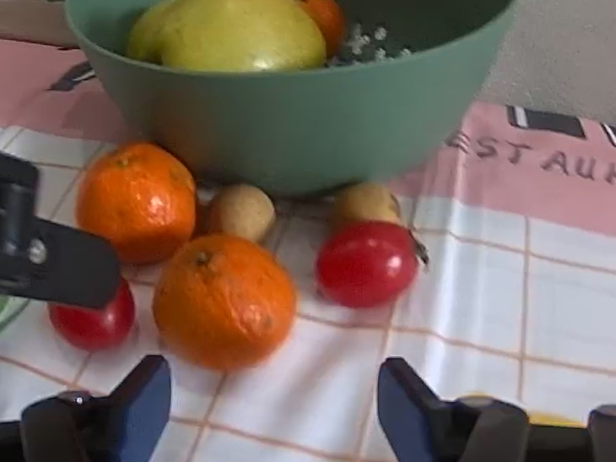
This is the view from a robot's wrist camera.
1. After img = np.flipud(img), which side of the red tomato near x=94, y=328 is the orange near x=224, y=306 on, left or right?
right
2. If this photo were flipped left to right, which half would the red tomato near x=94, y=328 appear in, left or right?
right
